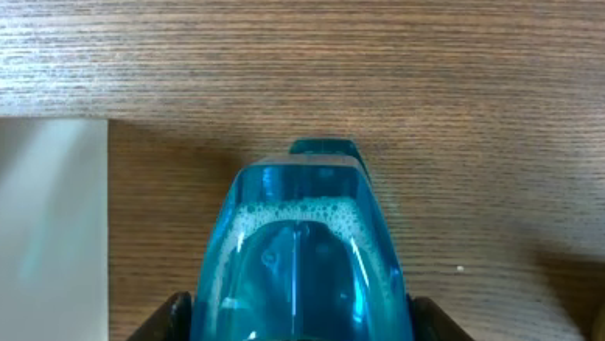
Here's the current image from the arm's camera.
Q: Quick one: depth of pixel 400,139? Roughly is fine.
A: It's about 21 cm away.
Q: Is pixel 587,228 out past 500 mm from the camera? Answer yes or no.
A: No.
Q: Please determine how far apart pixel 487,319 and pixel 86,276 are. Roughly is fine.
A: roughly 16 cm
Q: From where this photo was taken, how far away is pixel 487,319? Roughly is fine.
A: 21 cm.
